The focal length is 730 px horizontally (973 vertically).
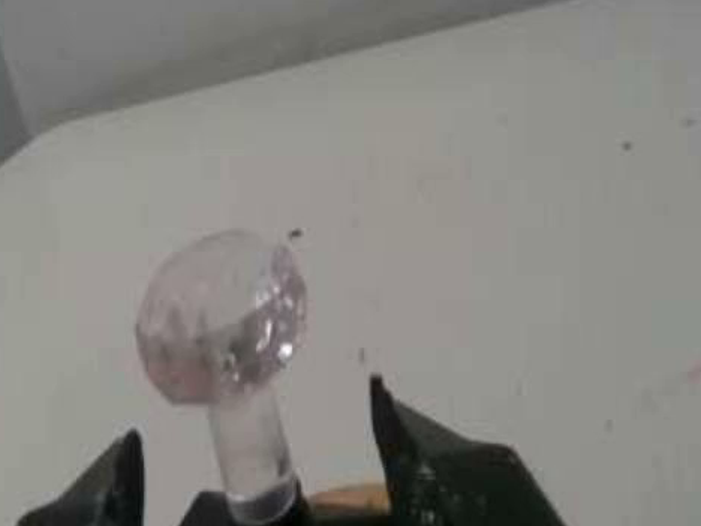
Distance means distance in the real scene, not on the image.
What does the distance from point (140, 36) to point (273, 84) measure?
142mm

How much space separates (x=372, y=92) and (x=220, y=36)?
166 mm

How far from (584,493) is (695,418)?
0.092 feet

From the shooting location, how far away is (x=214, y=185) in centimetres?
35.2

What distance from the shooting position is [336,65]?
1.456 ft

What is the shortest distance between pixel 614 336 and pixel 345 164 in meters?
0.15

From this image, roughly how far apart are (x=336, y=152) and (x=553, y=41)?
109 mm

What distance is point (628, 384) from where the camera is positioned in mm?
179

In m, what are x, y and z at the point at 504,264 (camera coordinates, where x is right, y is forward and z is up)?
(0.045, 0.232, -0.001)

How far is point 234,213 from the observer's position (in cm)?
32.5

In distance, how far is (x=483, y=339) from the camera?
0.21 metres

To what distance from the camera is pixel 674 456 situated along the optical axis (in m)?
0.16

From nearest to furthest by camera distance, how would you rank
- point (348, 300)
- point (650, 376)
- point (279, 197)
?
point (650, 376) < point (348, 300) < point (279, 197)

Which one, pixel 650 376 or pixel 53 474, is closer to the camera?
pixel 650 376

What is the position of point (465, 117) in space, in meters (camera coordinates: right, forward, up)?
(0.046, 0.328, 0.045)

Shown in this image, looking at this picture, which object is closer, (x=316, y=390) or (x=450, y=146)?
(x=316, y=390)

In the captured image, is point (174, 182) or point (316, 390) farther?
point (174, 182)

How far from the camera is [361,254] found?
261mm

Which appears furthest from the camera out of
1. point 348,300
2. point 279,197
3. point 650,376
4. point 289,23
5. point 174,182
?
point 289,23

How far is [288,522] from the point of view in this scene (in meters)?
0.11

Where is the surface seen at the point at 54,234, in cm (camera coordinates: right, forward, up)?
(-15.7, 37.1, 1.2)

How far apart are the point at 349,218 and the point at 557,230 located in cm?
7.8

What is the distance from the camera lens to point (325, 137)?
0.36m
